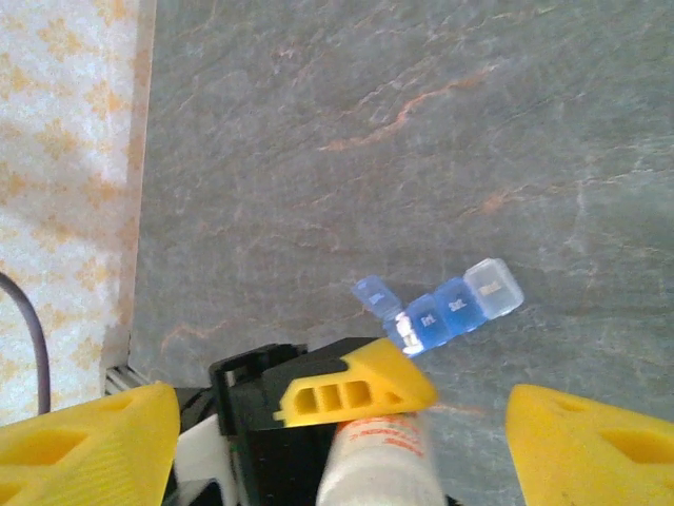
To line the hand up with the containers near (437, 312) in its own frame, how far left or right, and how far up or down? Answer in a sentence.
The gripper should go 7.6 cm to the right and 11.5 cm down.
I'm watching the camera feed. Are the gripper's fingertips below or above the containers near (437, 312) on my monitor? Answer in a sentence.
The gripper's fingertips appear below the containers near (437, 312) in the picture.
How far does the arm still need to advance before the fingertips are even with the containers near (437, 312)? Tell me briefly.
Close to 20.3 cm.
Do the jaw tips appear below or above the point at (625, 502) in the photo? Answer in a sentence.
In the photo, the jaw tips are above the point at (625, 502).
